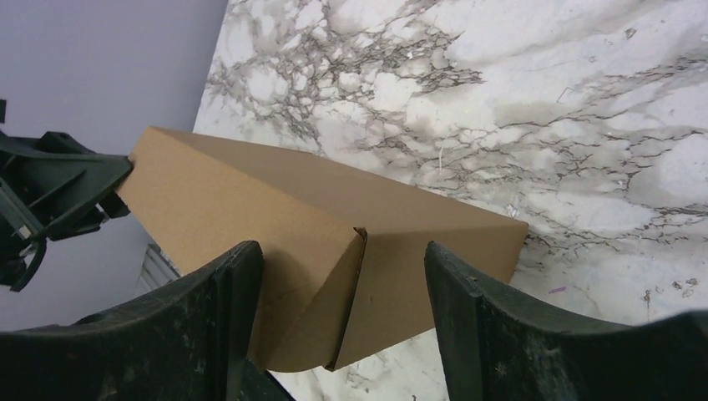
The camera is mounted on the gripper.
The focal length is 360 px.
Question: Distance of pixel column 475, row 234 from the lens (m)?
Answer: 0.196 m

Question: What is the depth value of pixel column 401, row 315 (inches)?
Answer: 6.6 in

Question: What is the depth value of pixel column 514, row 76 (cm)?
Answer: 29.7 cm

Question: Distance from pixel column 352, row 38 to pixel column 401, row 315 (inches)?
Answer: 14.2 in

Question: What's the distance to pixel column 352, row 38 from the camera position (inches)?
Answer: 16.9 in

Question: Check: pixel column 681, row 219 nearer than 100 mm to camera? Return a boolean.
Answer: false

